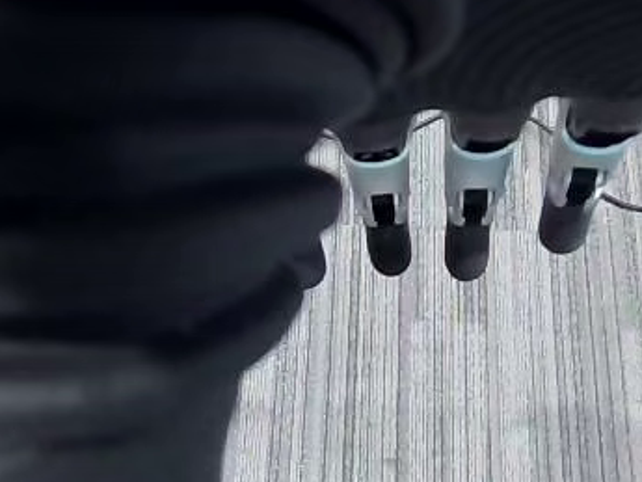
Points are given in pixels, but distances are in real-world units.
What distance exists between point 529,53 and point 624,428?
0.64 m

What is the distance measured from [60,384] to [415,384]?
60.5cm

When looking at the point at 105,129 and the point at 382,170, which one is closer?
the point at 105,129

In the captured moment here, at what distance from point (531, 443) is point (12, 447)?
2.051 feet

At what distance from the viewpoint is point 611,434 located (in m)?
0.59

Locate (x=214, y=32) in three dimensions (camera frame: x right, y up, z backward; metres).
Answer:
(-0.008, 0.016, -0.050)

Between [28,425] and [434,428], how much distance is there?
1.967ft

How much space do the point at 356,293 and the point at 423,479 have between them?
220mm

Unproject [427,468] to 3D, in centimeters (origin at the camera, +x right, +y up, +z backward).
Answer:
(11.1, -24.0, -58.9)

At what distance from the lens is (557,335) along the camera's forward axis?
25.02 inches

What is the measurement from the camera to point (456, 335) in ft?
2.12

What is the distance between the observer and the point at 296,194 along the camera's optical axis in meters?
0.06

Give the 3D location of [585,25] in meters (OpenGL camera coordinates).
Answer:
(0.035, 0.028, -0.078)

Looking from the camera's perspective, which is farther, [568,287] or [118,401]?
[568,287]

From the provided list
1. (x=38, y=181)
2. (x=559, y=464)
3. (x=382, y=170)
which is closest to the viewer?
(x=38, y=181)

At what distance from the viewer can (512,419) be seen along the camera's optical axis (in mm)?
603

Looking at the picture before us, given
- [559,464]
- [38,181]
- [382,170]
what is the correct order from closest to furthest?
[38,181] → [382,170] → [559,464]

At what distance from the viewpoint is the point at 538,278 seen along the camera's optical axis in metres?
0.67

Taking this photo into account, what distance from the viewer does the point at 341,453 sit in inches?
23.69

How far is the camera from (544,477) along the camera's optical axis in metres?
0.58

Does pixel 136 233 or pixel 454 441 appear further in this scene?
pixel 454 441

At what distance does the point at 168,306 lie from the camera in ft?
0.19

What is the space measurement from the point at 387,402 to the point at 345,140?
0.54 metres
